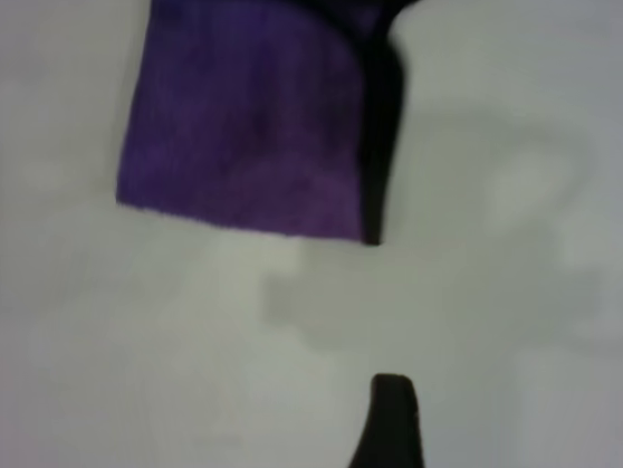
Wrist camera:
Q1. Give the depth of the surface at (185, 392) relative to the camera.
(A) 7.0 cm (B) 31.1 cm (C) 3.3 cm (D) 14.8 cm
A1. (B) 31.1 cm

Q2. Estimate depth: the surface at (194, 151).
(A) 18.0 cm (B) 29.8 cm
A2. (B) 29.8 cm

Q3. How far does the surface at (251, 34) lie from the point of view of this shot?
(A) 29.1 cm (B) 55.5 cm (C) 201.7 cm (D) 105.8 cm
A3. (A) 29.1 cm

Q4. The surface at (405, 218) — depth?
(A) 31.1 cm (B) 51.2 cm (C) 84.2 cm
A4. (A) 31.1 cm

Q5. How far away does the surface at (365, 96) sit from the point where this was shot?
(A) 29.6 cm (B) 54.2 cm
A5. (A) 29.6 cm

